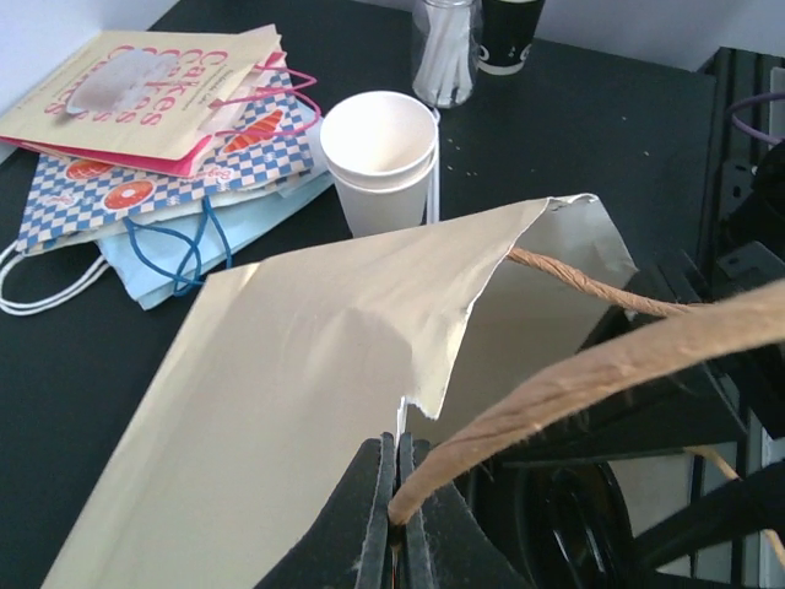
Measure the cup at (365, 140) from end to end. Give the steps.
True size ≈ 8.5 cm
Endpoints: (320, 140), (436, 140)
Size in pixels = 436 - 320 = 116 px
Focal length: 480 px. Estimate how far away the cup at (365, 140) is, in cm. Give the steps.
Depth = focal length × true size / size in pixels = 480 × 8.5 / 116 = 35.2 cm
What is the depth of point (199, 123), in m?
0.456
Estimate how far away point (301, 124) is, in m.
0.479
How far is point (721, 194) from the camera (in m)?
0.470
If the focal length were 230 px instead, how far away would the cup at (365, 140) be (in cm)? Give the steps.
Depth = focal length × true size / size in pixels = 230 × 8.5 / 116 = 16.9 cm
